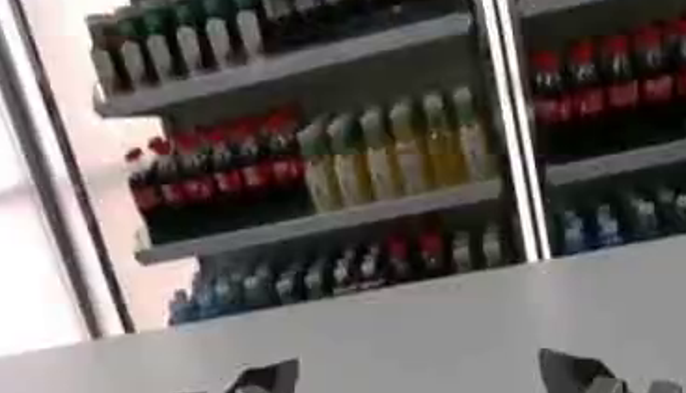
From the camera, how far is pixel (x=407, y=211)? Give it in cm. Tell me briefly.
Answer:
From the lens, pixel (x=407, y=211) is about 135.4 cm away.
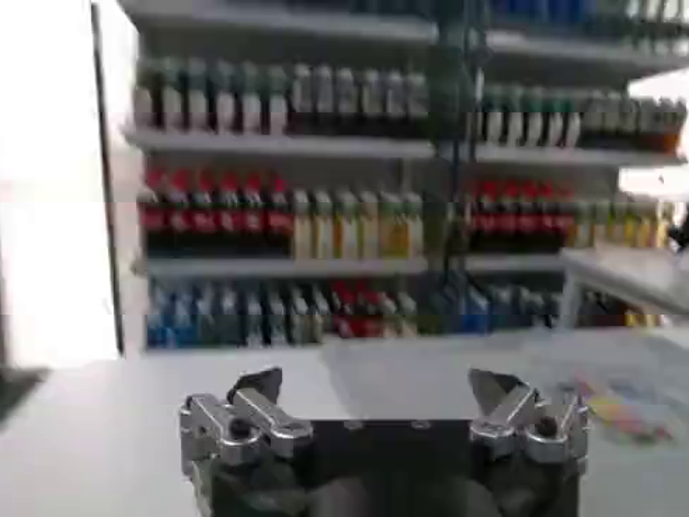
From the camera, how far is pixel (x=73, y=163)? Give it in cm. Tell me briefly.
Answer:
From the lens, pixel (x=73, y=163) is about 177.0 cm away.
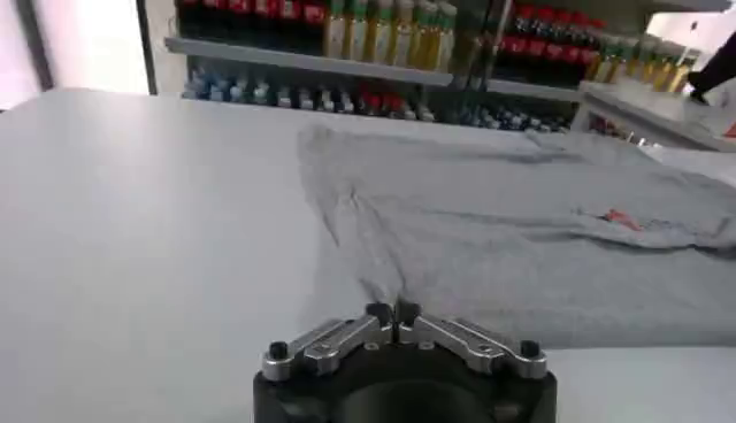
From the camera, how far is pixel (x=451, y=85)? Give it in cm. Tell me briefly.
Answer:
From the lens, pixel (x=451, y=85) is about 128.2 cm away.
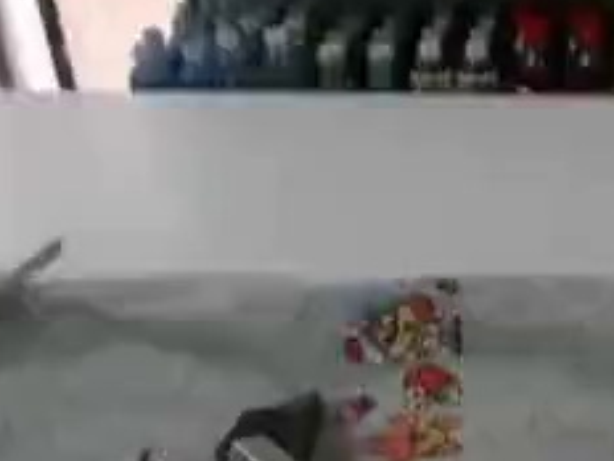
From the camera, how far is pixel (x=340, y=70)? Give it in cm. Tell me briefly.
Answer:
From the lens, pixel (x=340, y=70) is about 126.6 cm away.
